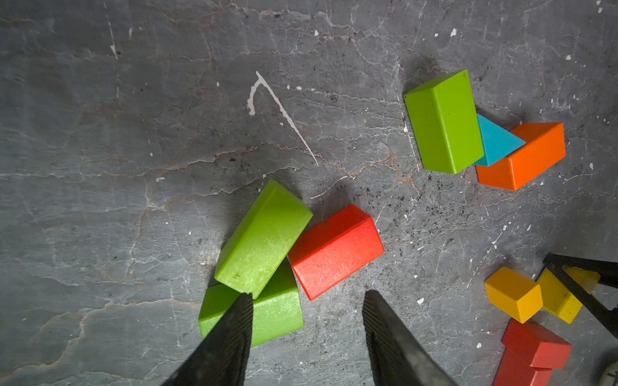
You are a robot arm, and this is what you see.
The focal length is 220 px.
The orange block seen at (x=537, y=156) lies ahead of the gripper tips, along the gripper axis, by 101 millimetres.
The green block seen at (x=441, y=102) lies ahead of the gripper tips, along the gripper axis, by 85 millimetres.
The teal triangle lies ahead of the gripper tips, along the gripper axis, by 93 millimetres.
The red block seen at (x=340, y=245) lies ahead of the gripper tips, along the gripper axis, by 46 millimetres.
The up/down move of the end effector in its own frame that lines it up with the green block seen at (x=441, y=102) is 70 millimetres up.
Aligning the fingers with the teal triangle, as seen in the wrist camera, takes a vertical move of 43 millimetres up.
